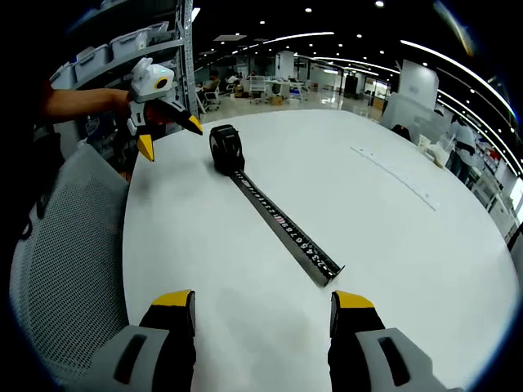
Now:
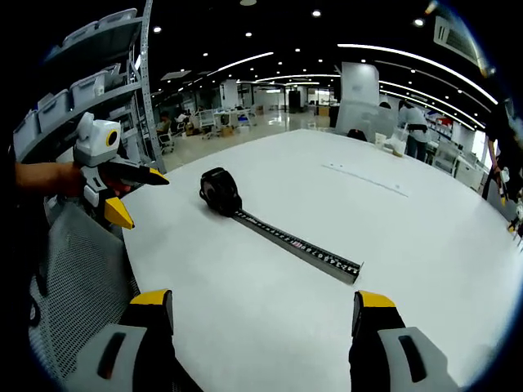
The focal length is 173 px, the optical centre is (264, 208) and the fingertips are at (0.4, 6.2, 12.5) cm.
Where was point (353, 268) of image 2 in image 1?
[329, 269]
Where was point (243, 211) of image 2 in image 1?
[243, 172]
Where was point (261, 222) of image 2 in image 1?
[254, 187]
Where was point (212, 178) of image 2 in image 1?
[217, 133]
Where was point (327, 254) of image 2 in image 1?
[307, 241]
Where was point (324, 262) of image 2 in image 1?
[300, 249]
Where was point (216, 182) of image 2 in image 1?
[220, 138]
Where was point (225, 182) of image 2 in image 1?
[229, 139]
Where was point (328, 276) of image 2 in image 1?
[298, 266]
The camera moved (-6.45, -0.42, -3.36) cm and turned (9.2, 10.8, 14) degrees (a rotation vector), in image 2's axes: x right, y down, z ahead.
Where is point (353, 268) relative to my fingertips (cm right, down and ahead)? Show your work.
Match in image 1: (329, 269)
Lens distortion: too large to triangulate
Depth by eye ≈ 20.6 cm
Right of the camera ≈ 12.2 cm
Down from the camera ≈ 8.2 cm
Offset = (right, down, depth) − fingertips = (12.2, 8.2, 20.6) − (0.4, 6.2, 12.5) = (11.8, 2.0, 8.1) cm
Would closing now pinch that exact spot? no
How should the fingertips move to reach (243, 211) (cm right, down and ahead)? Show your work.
Match in image 1: (243, 172)
Lens distortion: small
Without the rotation = (243, 172) rotated by (-9.2, -10.8, -14) degrees = (205, 209)
Parallax in x = 205 − 243 = -38 px
Pixels from centre = 205 − 264 = -59 px
Depth = (focal length × move right − pixels from centre × move ahead) / parallax = (173 × (-6.45) − (-59) × (-3.36)) / (-38) = (-1115.85 − 198.24) / (-38) = -1314.09 / (-38) = 34.6 cm
Right of the camera = (x − centre x) × depth / focal length = (243 − 264) × 34.6 / 173 = -4.2 cm
Down from the camera = (y − centre y) × depth / focal length = (211 − 208) × 34.6 / 173 = 0.6 cm
Offset = (right, down, depth) − fingertips = (-4.2, 0.6, 34.6) − (0.4, 6.2, 12.5) = (-4.6, -5.6, 22.1) cm
Would closing now pinch that exact spot? no
